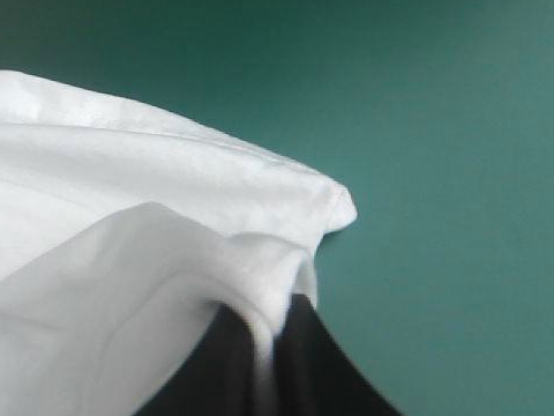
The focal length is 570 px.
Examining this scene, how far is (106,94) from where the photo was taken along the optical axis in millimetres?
253

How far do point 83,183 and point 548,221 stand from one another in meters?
0.206

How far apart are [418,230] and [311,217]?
0.165ft

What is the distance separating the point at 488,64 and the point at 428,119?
1.76 inches

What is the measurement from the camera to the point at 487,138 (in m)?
0.273

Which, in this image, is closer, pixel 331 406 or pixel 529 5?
pixel 331 406

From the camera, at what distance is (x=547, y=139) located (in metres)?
0.277

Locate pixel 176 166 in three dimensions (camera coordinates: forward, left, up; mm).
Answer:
(232, 41, 17)

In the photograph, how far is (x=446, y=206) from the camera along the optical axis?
0.261 m

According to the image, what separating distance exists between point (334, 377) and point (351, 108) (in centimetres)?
19.6

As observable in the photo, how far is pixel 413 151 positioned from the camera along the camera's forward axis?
0.874 ft

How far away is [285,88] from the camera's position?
26.4 centimetres

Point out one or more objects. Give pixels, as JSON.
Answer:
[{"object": "T-shirt", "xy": [111, 222]}]

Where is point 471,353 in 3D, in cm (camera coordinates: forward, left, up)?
(24.4, -8.1, -6.0)

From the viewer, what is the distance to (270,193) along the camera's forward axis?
239 mm

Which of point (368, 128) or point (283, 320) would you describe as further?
point (368, 128)

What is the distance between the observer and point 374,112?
26.8 centimetres

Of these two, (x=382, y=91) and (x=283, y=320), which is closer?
(x=283, y=320)
